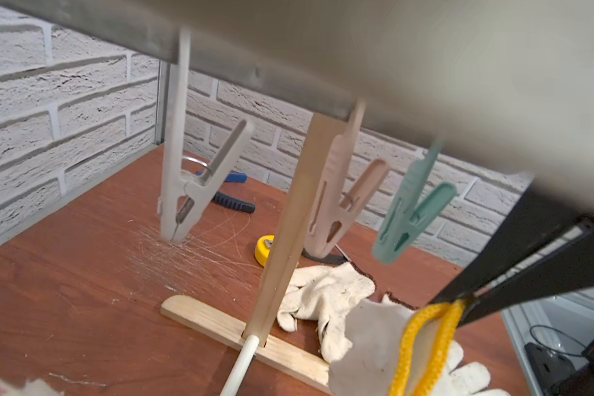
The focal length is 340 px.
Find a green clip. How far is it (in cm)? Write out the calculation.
Location: (409, 217)
Endpoints: (396, 192), (431, 222)
Size in the image = sqrt((431 - 396)^2 + (222 - 192)^2) = 46 px
Real size ≈ 2.6 cm
Depth = focal length * real size / size in the image = 340 * 2.6 / 46 = 19.2 cm
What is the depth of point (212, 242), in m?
0.507
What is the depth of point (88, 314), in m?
0.366
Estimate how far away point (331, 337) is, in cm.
40.4
